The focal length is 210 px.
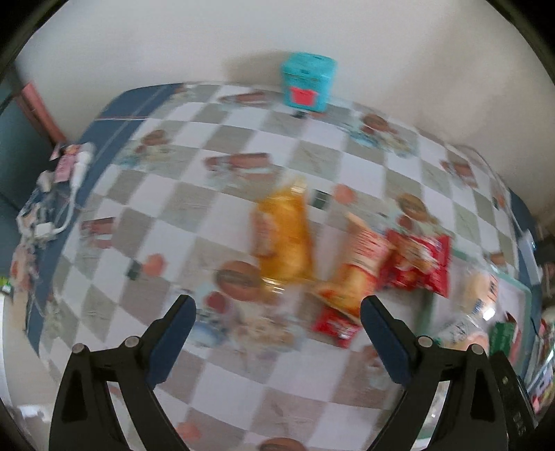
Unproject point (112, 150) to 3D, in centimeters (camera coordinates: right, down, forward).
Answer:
(-32.0, -17.4, 29.9)

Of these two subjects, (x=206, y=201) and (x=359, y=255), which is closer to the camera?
(x=359, y=255)

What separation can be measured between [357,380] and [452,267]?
0.186 meters

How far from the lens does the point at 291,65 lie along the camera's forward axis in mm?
241

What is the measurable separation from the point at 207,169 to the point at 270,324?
0.210 m

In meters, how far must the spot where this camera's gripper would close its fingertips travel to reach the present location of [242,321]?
0.088

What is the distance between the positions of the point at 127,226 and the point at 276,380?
0.856 feet

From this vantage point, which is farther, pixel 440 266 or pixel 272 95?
pixel 272 95

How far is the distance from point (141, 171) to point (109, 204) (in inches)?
2.90

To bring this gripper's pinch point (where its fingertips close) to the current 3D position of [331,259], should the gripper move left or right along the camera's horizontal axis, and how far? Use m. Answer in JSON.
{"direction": "right", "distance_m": 0.058}

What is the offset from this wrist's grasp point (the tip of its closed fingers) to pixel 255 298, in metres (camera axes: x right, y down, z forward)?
(-0.021, 0.025, 0.075)

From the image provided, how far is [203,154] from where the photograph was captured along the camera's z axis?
0.278 m

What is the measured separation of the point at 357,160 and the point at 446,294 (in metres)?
0.208

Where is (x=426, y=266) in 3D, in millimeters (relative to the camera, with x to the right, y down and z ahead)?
(144, 26, 167)

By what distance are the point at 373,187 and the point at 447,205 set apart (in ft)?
0.443

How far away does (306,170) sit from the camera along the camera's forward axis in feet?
0.859

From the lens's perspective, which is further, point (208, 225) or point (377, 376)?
point (208, 225)

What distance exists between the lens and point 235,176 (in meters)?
0.261

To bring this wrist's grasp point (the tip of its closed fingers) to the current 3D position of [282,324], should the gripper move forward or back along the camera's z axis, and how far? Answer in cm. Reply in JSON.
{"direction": "forward", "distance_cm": 6.5}

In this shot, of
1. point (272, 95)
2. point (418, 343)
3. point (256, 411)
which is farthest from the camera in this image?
point (272, 95)

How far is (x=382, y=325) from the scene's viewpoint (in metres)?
0.081

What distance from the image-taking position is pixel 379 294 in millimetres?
204

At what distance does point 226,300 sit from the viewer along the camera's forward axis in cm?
20.5

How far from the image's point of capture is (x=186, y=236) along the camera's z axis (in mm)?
231

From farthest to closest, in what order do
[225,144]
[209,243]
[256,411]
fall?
[225,144], [209,243], [256,411]

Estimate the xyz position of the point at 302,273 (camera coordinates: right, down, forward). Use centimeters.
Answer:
(2.3, 3.0, 18.6)

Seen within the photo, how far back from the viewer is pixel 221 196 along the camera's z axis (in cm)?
25.0
